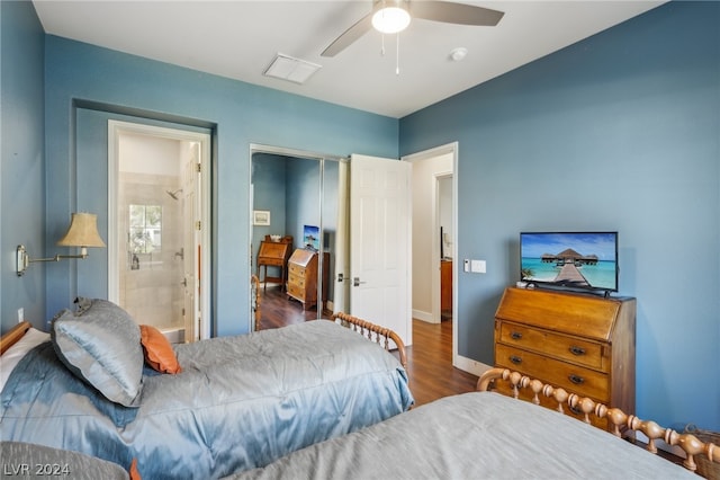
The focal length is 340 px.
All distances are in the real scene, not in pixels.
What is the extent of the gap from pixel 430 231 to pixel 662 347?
3.49m

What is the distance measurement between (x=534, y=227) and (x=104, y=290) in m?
3.73

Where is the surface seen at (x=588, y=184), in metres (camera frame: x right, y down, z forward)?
(1.74, -0.42, 2.59)

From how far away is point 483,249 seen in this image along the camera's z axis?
3.37 meters

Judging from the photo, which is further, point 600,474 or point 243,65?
point 243,65

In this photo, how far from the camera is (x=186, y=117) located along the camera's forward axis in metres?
3.07

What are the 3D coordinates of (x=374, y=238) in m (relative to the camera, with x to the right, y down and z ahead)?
(0.16, -0.02, 3.97)

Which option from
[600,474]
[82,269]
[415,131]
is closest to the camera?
[600,474]

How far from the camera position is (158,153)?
4.49 meters

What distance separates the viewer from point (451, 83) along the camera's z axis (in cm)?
337

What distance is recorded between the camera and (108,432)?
49.9 inches

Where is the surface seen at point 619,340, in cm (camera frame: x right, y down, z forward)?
(164, 64, 215)

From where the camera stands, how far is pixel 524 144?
303 centimetres

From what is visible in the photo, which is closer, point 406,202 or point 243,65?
point 243,65

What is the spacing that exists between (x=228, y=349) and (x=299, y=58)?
2.36m

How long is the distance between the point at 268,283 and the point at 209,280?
590 millimetres

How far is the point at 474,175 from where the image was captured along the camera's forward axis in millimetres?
3467

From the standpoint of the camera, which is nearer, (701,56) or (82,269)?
(701,56)

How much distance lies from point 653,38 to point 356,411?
119 inches

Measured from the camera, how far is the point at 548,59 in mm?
2818

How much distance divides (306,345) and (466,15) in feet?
6.68

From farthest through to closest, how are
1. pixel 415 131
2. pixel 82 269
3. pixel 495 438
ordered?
pixel 415 131 > pixel 82 269 > pixel 495 438

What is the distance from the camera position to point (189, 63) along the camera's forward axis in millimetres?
2977
